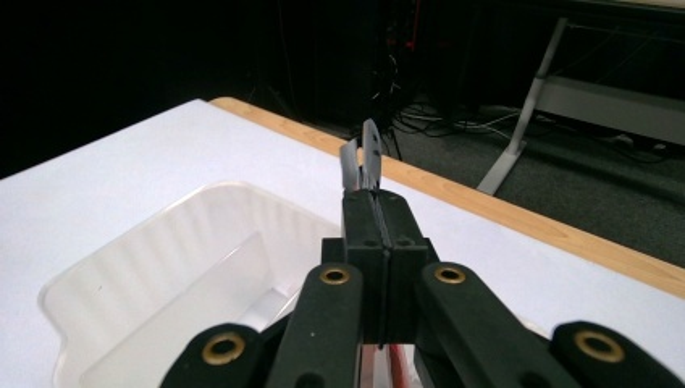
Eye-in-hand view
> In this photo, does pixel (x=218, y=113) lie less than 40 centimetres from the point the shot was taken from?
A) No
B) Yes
A) No
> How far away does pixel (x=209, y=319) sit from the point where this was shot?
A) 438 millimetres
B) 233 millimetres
B) 233 millimetres
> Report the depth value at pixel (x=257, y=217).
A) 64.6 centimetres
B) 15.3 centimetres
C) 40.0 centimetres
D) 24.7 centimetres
D) 24.7 centimetres
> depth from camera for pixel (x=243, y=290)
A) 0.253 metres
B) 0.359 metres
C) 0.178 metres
A) 0.253 metres
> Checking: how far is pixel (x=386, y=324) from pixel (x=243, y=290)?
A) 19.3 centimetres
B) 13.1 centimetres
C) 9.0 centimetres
A) 19.3 centimetres
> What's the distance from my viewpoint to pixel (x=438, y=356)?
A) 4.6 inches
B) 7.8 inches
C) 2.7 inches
C) 2.7 inches
